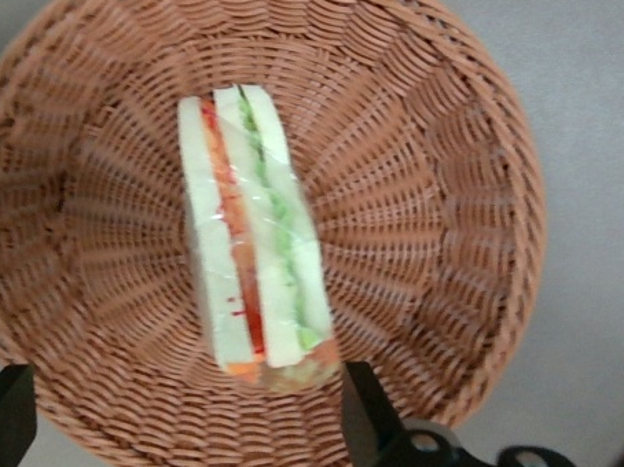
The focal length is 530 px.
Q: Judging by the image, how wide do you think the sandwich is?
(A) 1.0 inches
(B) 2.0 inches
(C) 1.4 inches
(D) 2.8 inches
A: B
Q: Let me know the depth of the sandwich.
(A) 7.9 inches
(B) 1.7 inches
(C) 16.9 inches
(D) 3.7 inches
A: A
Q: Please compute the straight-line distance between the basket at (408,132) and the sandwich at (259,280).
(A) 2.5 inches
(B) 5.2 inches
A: B
